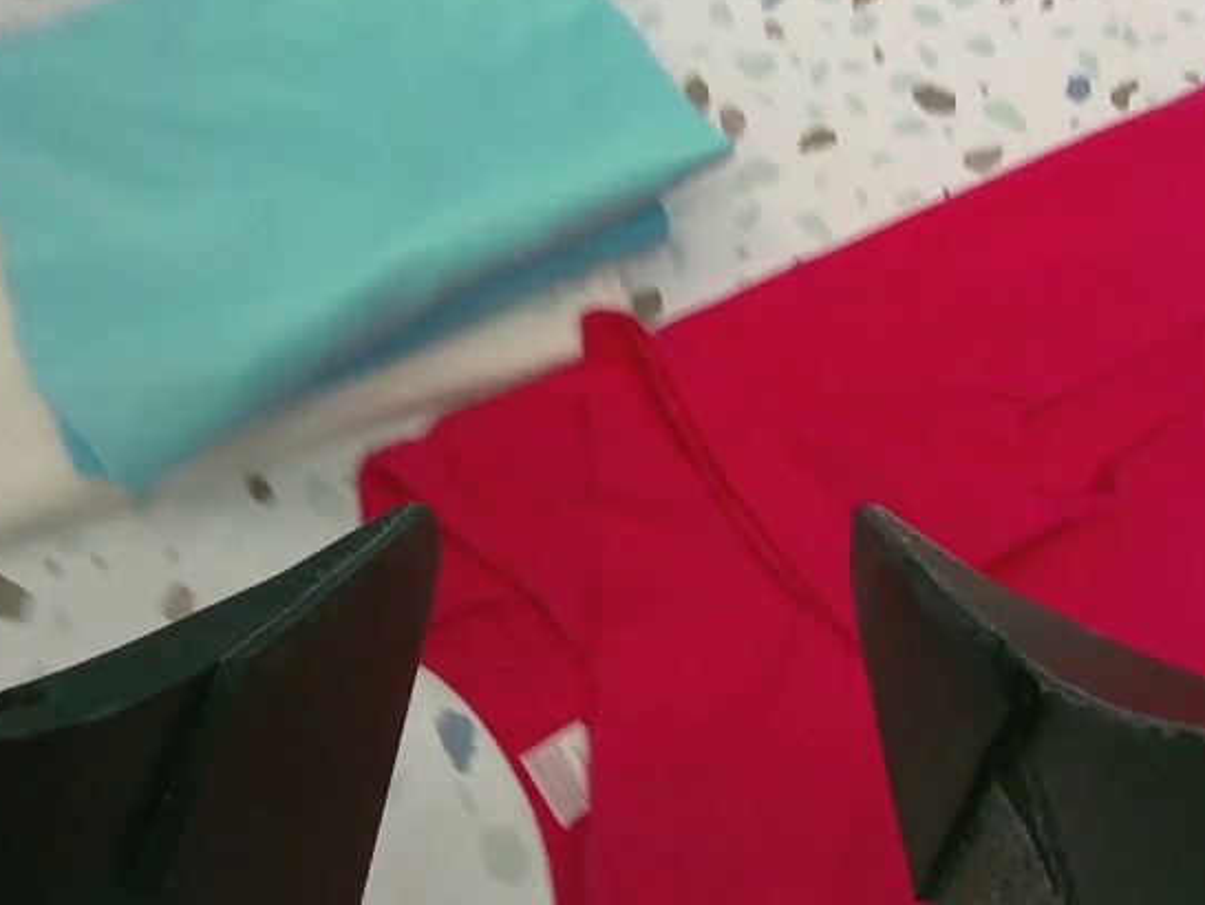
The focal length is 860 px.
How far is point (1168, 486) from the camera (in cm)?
33.9
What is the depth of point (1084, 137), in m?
0.392
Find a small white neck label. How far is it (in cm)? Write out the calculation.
Location: (557, 769)
Edge pixels: (549, 739), (589, 804)
Size in pixels = √((589 − 549)² + (804 − 739)²) = 76 px
Real size ≈ 2.6 cm
Depth = focal length × real size / size in pixels = 860 × 2.6 / 76 = 29.4 cm
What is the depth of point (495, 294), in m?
0.319
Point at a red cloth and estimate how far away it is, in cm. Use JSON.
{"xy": [961, 354], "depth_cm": 35.3}
